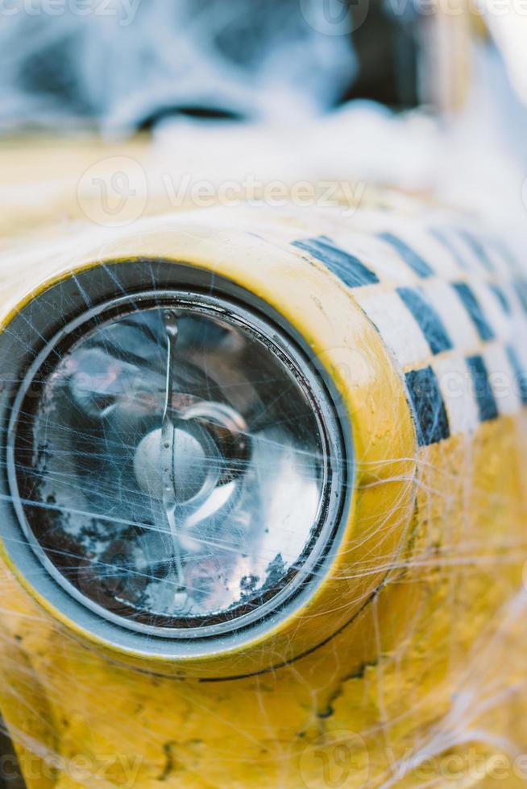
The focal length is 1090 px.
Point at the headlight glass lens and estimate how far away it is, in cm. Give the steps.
Pixel: (172, 466)
Edge pixels: (111, 311), (232, 621)
Apparent span = sqrt((232 - 111)^2 + (621 - 311)^2) = 333 px
True span ≈ 16.7 cm
Depth = focal length * true span / apparent span = 1090 * 16.7 / 333 = 54.7 cm
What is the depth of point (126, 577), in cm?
56.0
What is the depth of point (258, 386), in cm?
54.8
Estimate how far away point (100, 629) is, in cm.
55.8
